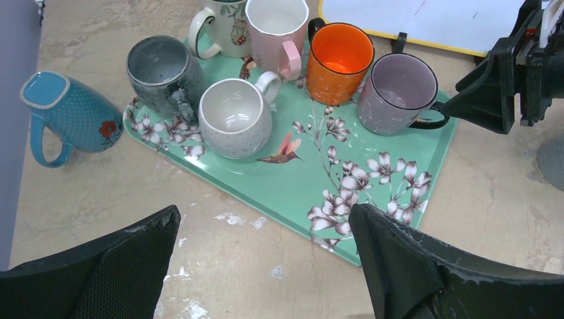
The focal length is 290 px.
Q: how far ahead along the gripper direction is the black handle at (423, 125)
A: About 25.1cm
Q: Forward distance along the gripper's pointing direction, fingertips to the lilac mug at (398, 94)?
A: About 28.9cm
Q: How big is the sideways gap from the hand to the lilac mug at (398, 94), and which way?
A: Right: 18.1cm
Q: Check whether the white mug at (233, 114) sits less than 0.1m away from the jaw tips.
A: No
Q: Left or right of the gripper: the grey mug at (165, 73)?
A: Left
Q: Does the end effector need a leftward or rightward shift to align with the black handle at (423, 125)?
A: Right
